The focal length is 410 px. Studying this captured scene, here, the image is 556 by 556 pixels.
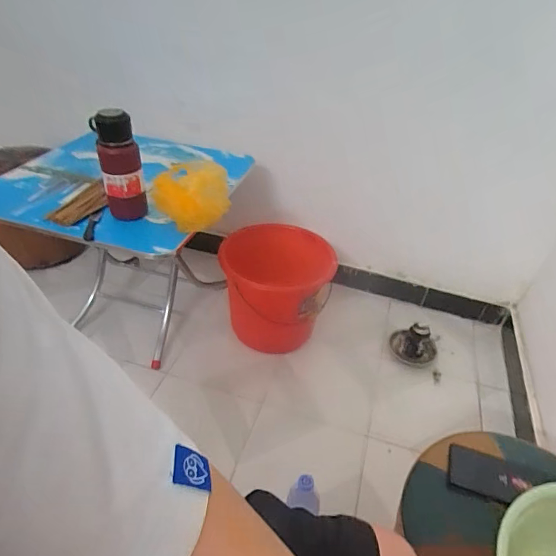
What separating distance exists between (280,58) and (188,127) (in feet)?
1.960

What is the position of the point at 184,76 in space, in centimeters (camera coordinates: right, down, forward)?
(-24.8, -53.5, 110.4)

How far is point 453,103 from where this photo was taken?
964mm

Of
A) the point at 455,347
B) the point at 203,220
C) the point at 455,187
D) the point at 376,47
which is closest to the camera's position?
the point at 376,47

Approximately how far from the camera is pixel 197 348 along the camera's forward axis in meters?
1.347

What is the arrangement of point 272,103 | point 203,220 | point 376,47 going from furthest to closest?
point 272,103 → point 203,220 → point 376,47

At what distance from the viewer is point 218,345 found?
1364mm

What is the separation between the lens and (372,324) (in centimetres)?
143.3

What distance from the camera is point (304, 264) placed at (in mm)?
1340

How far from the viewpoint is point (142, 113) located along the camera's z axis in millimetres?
1374

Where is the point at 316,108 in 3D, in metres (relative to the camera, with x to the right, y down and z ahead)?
(0.096, -0.426, 1.045)

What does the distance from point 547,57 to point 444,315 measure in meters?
0.886

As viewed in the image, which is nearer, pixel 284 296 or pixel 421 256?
pixel 284 296

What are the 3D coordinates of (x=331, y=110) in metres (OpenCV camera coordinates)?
(0.132, -0.416, 1.033)

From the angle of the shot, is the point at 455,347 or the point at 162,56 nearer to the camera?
the point at 162,56

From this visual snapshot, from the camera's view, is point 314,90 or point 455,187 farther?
point 455,187

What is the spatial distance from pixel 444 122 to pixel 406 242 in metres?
0.491

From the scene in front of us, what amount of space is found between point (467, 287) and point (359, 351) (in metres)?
0.463

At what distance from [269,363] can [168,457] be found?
110.0cm

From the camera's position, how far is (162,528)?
0.194m

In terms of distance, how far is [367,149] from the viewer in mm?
1158

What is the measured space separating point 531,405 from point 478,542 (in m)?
0.690

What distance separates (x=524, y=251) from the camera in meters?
1.341
